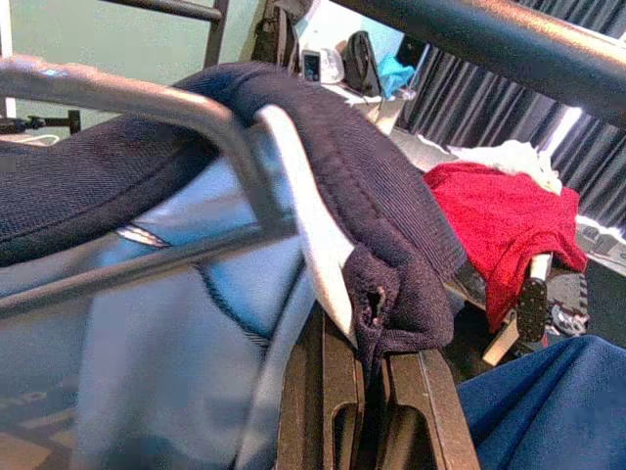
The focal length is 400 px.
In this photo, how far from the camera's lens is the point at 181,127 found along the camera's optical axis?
8.8 centimetres

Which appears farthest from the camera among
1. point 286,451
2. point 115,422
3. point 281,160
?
point 115,422

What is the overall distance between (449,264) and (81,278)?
9.0 centimetres

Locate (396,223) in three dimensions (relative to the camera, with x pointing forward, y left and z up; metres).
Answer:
(0.081, -0.017, 0.001)

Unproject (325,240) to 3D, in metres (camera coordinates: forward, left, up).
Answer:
(0.077, -0.002, -0.002)

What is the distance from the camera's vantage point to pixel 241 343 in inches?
4.29

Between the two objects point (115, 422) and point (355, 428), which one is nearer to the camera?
point (355, 428)

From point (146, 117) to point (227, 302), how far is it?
52mm

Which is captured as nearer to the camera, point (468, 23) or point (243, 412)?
point (243, 412)

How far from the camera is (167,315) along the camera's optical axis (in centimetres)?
11.2

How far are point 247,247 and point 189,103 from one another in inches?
1.38

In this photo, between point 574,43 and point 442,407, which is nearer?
point 442,407

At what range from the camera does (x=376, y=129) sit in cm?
10.4

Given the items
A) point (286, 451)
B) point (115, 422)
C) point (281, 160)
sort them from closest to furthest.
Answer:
point (286, 451) → point (281, 160) → point (115, 422)

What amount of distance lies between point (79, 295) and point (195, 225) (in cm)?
3.8

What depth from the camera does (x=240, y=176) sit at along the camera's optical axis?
8.6 cm

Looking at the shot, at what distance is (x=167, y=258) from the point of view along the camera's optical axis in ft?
0.324

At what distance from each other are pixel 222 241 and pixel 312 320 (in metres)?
0.032

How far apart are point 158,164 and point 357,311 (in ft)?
0.185

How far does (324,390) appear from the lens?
6.6cm

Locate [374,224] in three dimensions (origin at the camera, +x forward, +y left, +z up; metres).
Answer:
(0.079, -0.012, 0.001)

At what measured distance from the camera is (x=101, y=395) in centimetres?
12.2

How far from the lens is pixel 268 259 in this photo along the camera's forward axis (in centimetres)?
9.7
